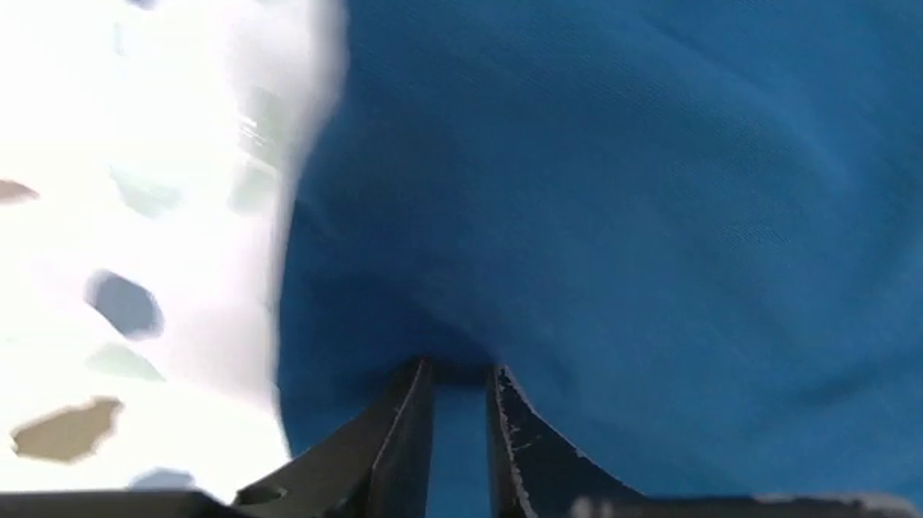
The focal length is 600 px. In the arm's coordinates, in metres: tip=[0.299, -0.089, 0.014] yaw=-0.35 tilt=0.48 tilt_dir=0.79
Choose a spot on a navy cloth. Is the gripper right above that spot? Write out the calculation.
Navy cloth: pixel (637, 160)
Going straight down, the gripper lands at: (451, 358)
Gap right in the image ≈ 0.045 m
Gap up in the image ≈ 0.051 m
Image right, in the arm's axes = (cos(yaw), sin(yaw)) = (cos(-0.35), sin(-0.35)) = (0.939, -0.343)
Image up, in the arm's axes = (-sin(yaw), cos(yaw)) = (0.343, 0.939)
Move = gap right × image right + gap up × image up = 0.045 × (0.939, -0.343) + 0.051 × (0.343, 0.939) = (0.060, 0.032) m
Goal = tip + move = (0.299, -0.089) + (0.060, 0.032) = (0.359, -0.057) m
Distance to move = √(0.060² + 0.032²) = 0.068 m
Lined up (within 0.02 m)? 0.068 ≥ 0.02, so no
